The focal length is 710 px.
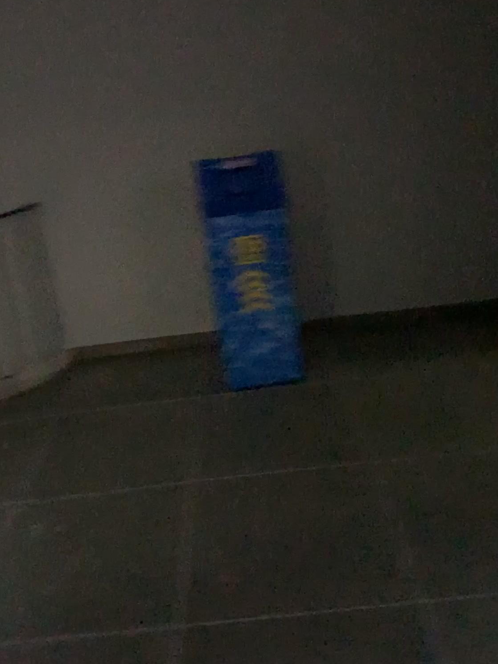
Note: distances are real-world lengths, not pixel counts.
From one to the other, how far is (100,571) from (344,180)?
236cm

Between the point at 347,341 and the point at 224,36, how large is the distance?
5.51 ft

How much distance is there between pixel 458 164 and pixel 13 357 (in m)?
2.65

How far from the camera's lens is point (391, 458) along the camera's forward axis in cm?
267

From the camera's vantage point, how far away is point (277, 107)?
142 inches

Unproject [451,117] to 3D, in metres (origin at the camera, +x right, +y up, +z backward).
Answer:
(1.04, 1.10, -3.65)

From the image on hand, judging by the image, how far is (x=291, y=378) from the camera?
3.40 meters

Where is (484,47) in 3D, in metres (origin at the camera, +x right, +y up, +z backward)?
(1.18, 1.43, -3.54)

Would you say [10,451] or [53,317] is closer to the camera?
[10,451]

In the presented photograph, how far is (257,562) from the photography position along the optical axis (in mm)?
2209

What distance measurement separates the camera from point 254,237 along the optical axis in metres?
3.15

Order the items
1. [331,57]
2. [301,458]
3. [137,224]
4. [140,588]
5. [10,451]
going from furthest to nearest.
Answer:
[137,224]
[331,57]
[10,451]
[301,458]
[140,588]

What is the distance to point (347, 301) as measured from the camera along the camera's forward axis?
399 centimetres

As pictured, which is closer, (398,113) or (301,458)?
(301,458)

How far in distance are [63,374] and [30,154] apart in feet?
3.88

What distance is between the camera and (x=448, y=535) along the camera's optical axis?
2.24 metres

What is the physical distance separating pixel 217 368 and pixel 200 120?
1279mm

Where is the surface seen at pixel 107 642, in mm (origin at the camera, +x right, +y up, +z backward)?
(-384, -836, -1972)

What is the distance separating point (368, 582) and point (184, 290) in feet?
7.20

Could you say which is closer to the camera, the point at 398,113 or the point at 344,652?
the point at 344,652

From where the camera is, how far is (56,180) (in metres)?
3.70

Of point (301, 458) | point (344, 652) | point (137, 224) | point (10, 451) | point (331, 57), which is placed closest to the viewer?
point (344, 652)

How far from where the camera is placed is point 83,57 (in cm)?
349
